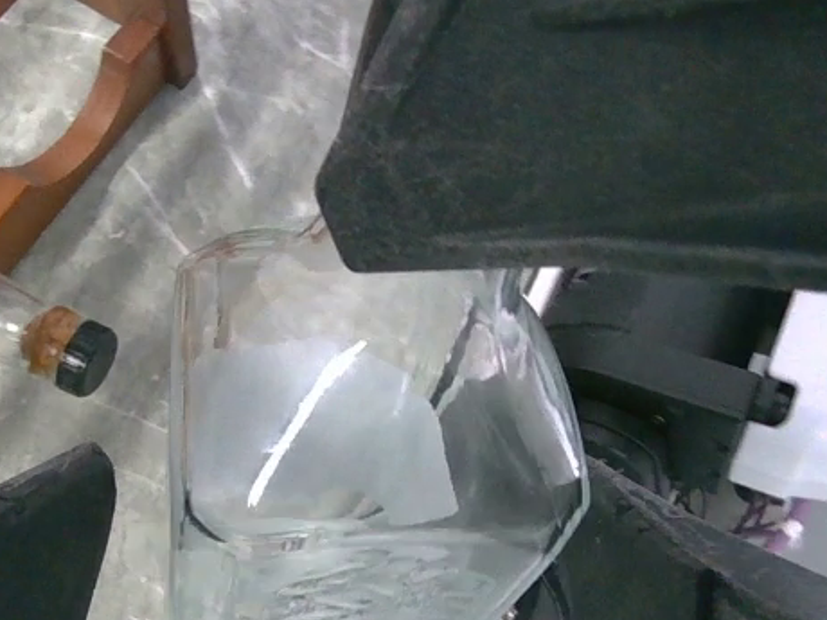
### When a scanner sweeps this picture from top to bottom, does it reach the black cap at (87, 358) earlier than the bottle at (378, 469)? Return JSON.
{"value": "yes"}

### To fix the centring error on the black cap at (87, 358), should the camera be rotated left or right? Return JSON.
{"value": "left"}

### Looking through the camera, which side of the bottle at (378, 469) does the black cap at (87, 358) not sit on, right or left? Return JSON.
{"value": "right"}

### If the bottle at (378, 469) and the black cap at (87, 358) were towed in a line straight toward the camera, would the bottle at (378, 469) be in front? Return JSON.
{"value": "yes"}

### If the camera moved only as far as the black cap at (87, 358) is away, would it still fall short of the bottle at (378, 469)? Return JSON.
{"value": "no"}

